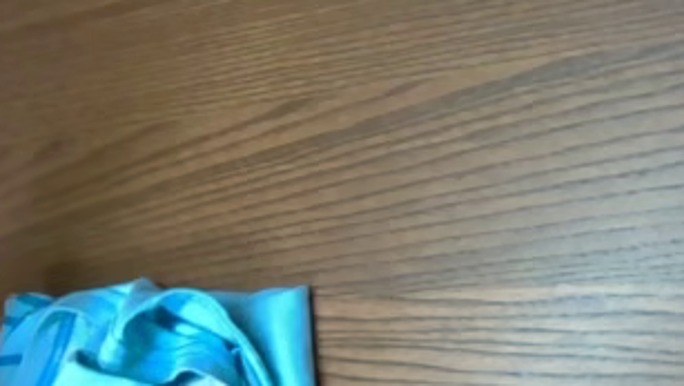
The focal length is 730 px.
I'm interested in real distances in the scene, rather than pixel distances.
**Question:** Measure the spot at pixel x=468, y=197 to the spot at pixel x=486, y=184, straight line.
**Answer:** Just about 0.5 in.

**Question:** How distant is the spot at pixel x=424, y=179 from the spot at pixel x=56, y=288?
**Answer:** My estimate is 10.2 in.

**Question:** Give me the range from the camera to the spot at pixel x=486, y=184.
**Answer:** Roughly 15.1 in from the viewpoint.

